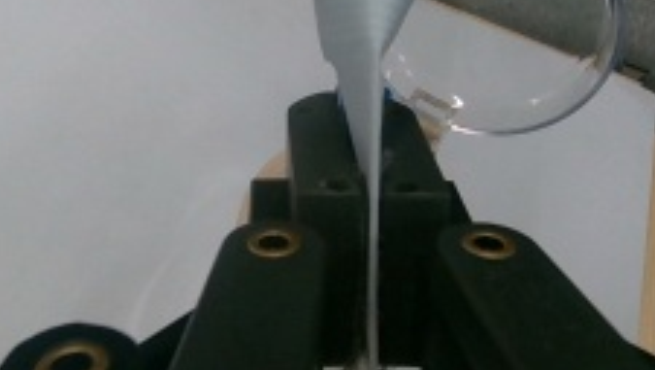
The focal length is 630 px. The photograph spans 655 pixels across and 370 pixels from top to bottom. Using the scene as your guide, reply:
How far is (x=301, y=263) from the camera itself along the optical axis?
7.4cm

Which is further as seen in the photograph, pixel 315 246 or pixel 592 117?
pixel 592 117

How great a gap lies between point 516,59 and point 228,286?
159 millimetres

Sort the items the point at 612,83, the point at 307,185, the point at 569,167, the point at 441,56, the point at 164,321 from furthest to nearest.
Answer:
the point at 612,83
the point at 569,167
the point at 164,321
the point at 441,56
the point at 307,185

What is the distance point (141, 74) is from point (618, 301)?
10.82 inches

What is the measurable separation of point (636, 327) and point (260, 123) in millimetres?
216

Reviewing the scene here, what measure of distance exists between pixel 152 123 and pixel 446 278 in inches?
10.68

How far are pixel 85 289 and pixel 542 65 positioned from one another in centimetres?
20.6

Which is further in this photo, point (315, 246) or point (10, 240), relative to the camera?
point (10, 240)

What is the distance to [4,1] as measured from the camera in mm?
343

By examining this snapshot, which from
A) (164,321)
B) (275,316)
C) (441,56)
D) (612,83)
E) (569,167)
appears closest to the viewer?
(275,316)

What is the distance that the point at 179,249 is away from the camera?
0.958ft

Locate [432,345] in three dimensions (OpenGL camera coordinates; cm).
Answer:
(1.4, -2.1, -8.4)

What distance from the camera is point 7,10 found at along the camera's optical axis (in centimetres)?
34.0

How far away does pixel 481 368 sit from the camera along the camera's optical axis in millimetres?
66

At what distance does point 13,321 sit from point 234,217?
0.106 m

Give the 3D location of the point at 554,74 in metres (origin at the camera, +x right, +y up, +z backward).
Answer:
(0.070, 0.034, -0.197)

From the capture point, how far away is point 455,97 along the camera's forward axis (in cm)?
21.6

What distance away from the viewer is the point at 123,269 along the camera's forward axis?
28.2cm

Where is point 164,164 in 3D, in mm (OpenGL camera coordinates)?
(-81, 10, -312)

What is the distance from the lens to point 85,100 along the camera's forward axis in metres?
0.321

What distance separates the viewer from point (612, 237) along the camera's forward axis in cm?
34.4
